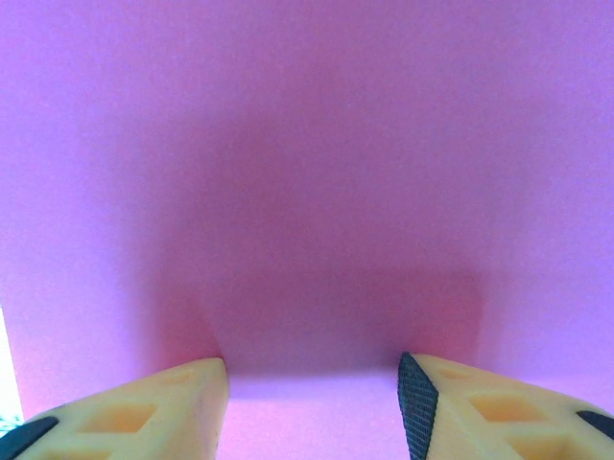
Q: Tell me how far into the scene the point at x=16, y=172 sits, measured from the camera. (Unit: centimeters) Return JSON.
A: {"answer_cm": 7.2}
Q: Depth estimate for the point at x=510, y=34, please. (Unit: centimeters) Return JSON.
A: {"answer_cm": 6.8}
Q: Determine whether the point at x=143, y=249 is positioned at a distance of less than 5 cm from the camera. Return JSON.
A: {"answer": false}
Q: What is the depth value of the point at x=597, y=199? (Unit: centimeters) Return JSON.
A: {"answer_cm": 8.0}
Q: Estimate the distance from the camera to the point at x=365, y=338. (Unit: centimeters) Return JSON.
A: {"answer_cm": 8.9}
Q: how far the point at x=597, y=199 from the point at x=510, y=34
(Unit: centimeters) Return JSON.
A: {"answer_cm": 4.0}
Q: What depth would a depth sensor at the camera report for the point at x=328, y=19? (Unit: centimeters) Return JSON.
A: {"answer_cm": 6.6}
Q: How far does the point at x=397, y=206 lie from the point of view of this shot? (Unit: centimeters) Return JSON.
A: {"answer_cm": 7.9}
